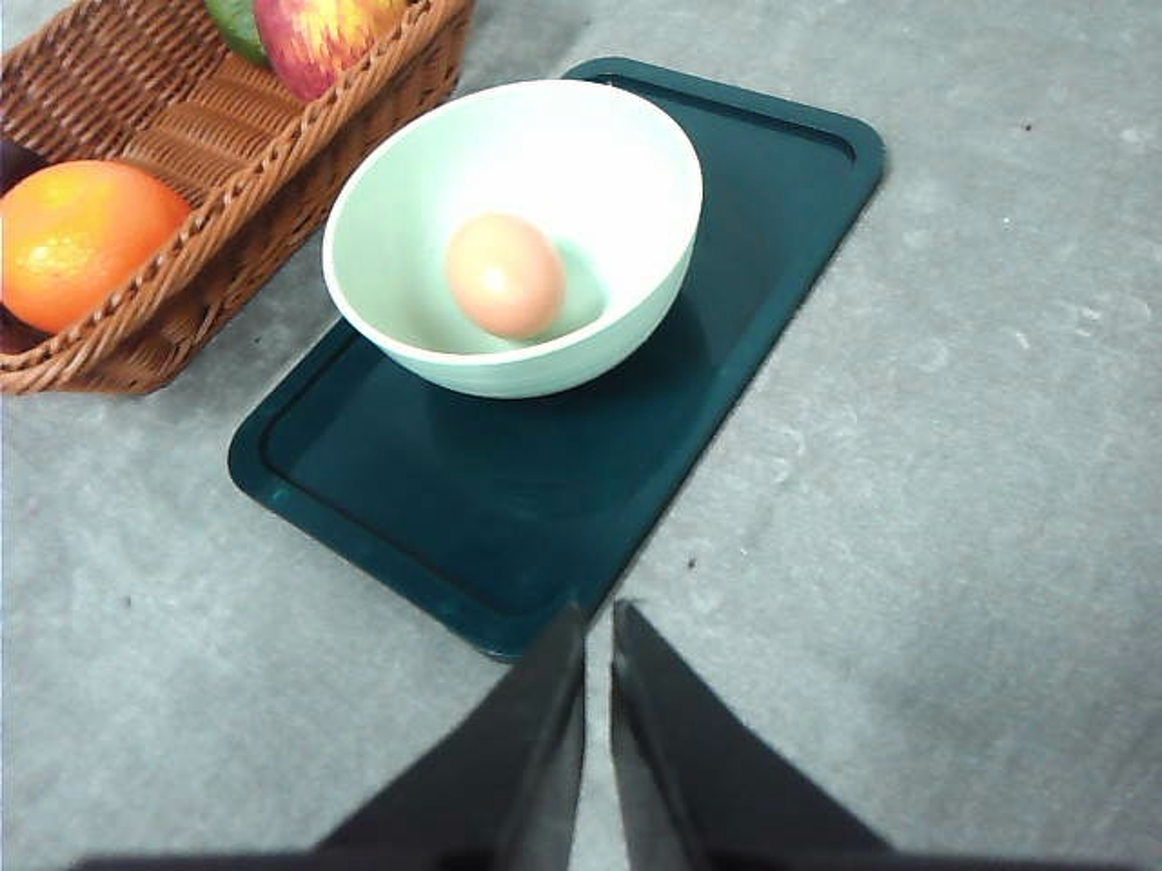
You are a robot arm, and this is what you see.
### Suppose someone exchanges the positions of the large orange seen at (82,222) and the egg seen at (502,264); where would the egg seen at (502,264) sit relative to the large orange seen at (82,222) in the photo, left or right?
Left.

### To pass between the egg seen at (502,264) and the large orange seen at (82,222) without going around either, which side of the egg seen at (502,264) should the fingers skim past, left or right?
Left.

